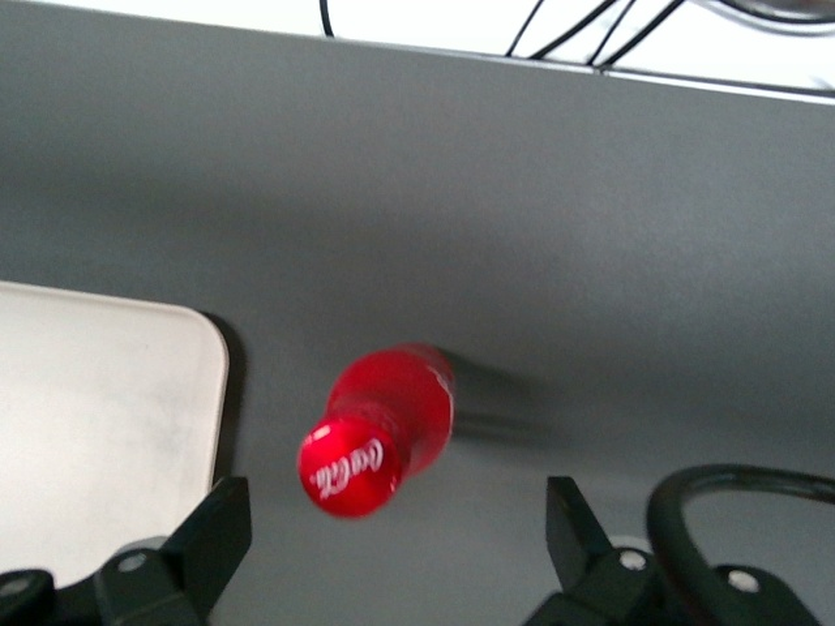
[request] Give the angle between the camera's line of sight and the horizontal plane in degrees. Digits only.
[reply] 87
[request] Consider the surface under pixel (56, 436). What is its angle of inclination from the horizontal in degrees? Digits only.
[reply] 0
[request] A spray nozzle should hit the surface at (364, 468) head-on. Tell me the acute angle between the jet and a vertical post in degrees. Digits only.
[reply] 19
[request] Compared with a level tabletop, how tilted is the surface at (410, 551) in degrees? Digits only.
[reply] 0
